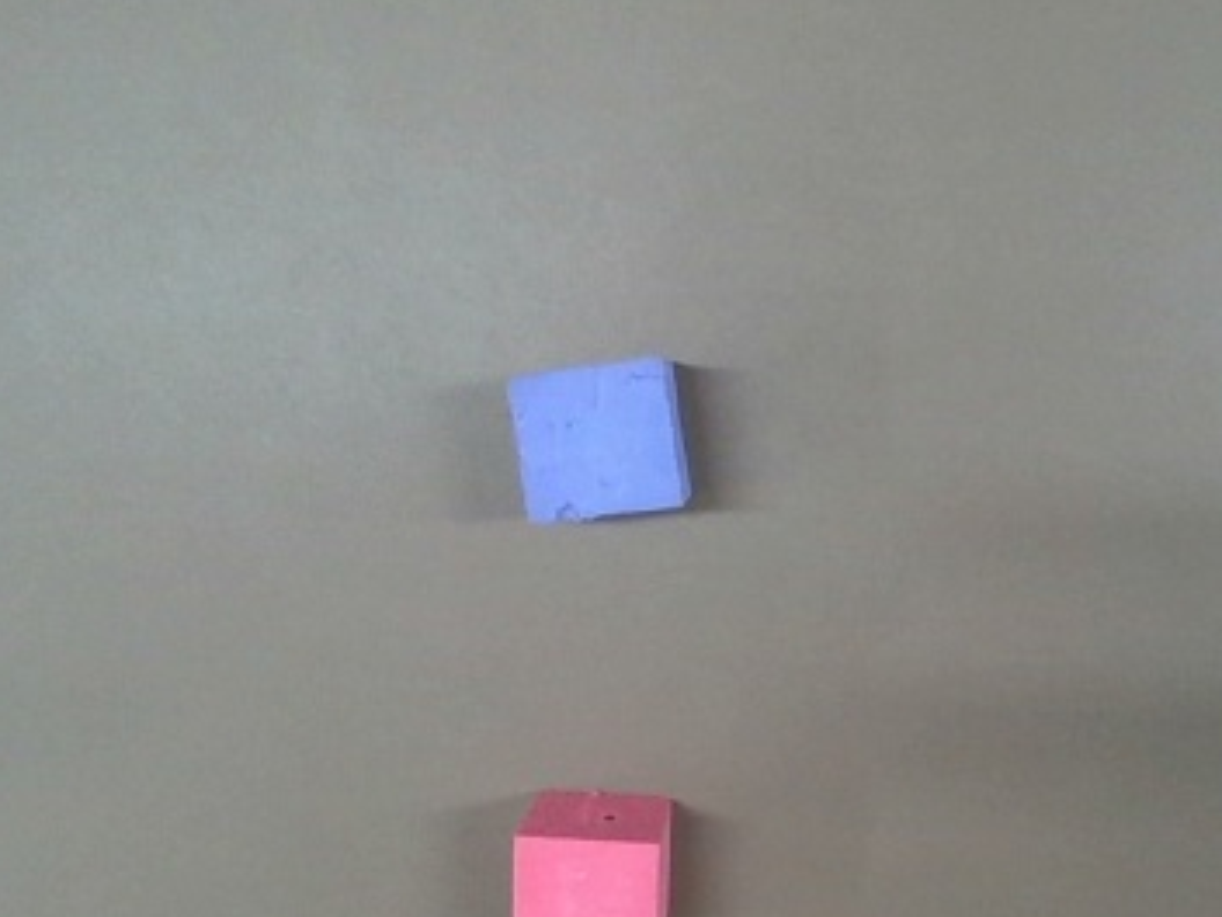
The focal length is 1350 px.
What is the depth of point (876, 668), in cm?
59.3
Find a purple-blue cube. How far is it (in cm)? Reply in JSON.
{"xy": [598, 439], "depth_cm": 52.4}
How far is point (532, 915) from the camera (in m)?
0.551
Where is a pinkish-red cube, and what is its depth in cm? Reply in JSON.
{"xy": [588, 890], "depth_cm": 54.9}
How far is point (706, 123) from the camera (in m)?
0.566
